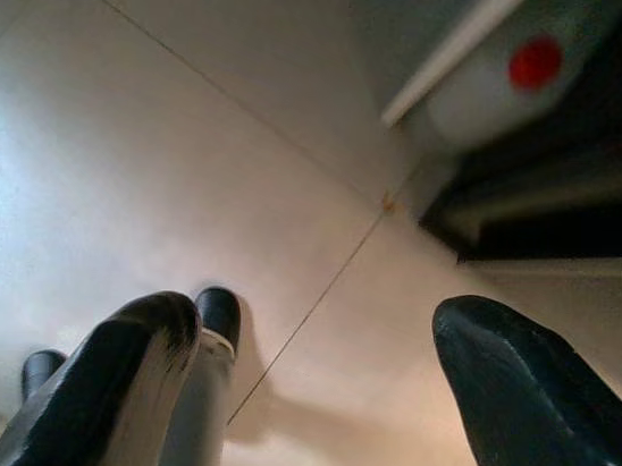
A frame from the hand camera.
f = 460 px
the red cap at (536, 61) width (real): 5.7 centimetres
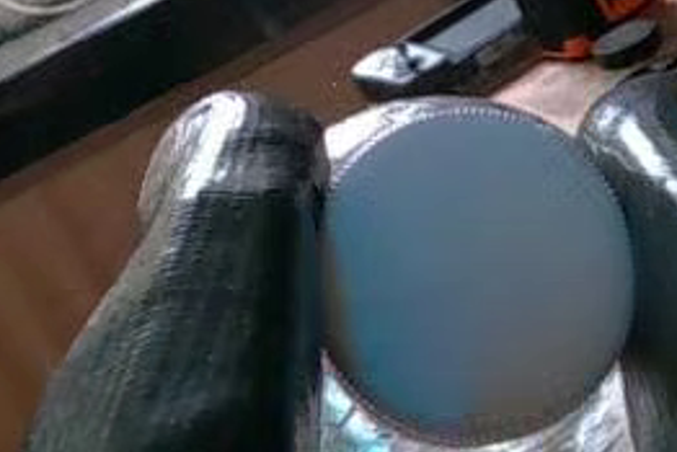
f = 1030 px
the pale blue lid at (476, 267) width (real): 2.6 centimetres
